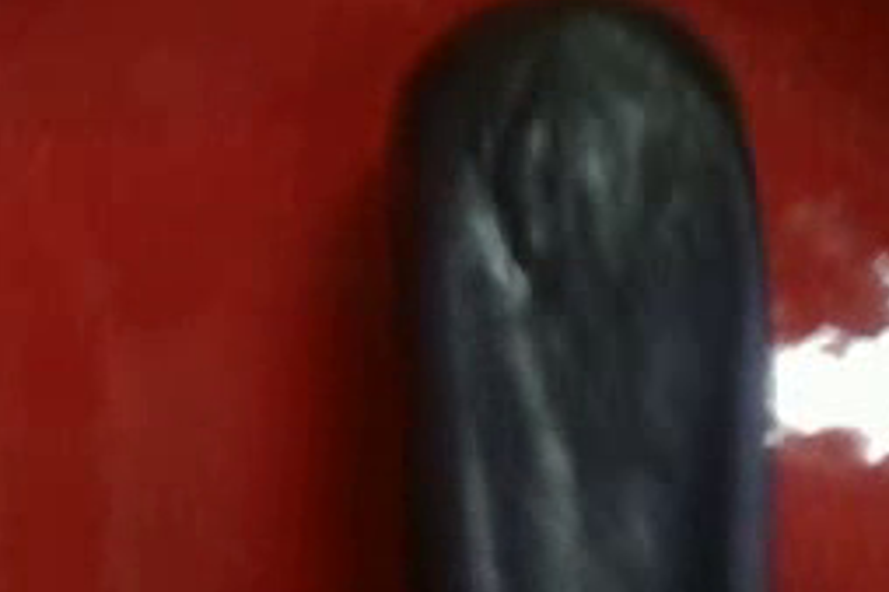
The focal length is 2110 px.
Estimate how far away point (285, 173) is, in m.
0.27
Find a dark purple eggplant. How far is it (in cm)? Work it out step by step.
Position in the image: (575, 162)
Edges: (416, 535), (766, 527)
Size in pixels = √((766 - 416)² + (535 - 527)²) = 350 px
True size ≈ 3.6 cm
Depth = focal length · true size / size in pixels = 2110 · 3.6 / 350 = 21.7 cm
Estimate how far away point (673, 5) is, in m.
0.26
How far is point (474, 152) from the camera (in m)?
0.23
